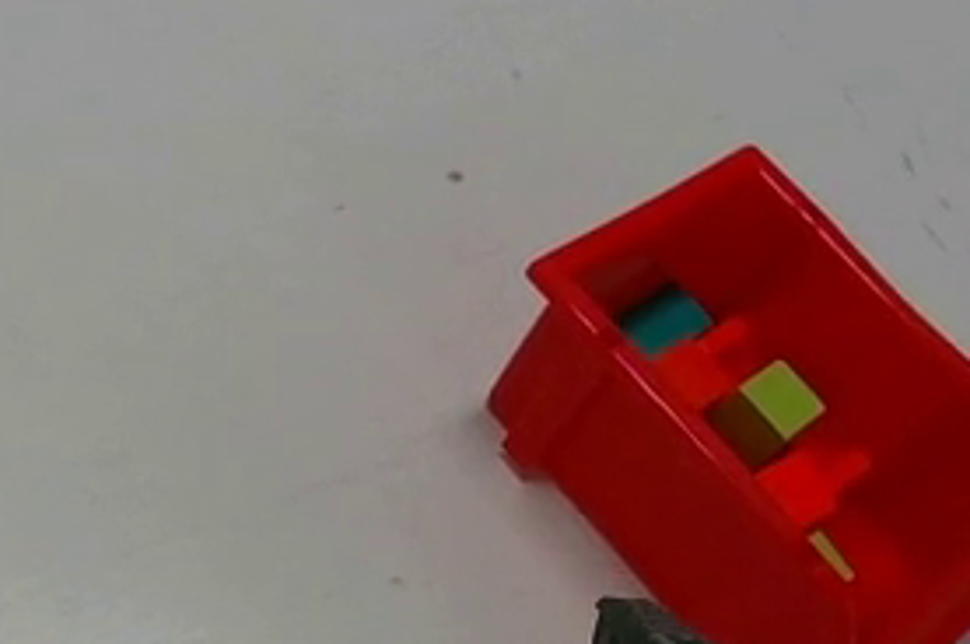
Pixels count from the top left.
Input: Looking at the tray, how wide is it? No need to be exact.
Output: Roughly 13 cm.
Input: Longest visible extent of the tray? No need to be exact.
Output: Roughly 19 cm.
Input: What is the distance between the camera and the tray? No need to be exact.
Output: Roughly 49 cm.
